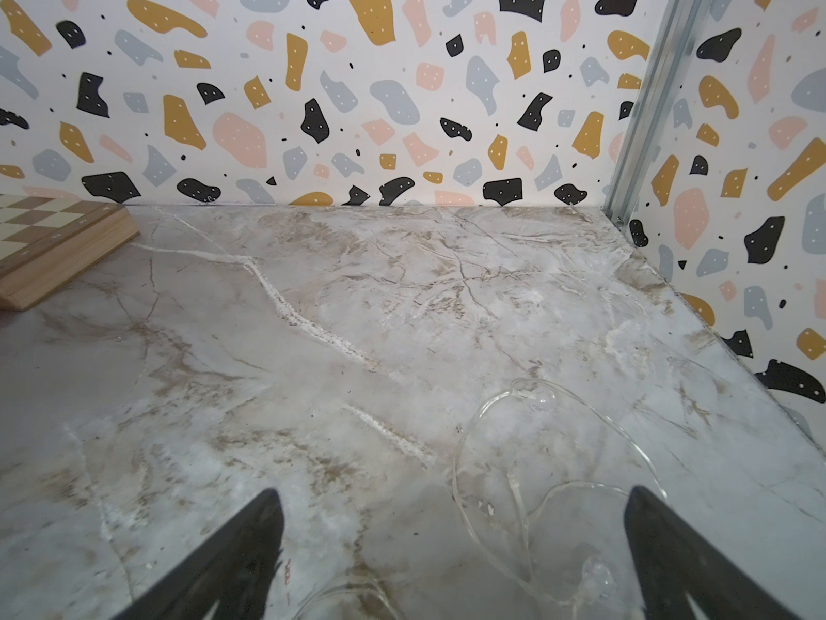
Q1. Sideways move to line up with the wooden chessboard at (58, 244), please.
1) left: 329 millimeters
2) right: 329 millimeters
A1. 1) left: 329 millimeters

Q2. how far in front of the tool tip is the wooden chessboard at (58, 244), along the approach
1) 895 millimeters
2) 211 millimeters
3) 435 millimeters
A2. 2) 211 millimeters

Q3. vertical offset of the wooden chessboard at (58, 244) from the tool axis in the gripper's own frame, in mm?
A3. up: 4 millimeters

